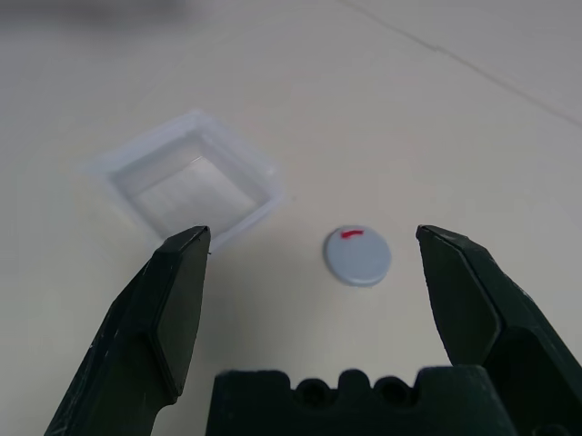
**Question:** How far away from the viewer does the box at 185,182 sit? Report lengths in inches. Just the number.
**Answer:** 12.4

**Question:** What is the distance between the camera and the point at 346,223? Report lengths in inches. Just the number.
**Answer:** 11.8

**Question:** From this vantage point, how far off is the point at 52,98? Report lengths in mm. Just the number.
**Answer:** 374

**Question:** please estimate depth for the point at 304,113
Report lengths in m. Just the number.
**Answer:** 0.377

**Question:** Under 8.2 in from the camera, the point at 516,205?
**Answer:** No.

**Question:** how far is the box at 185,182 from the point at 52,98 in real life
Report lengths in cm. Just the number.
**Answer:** 19.1

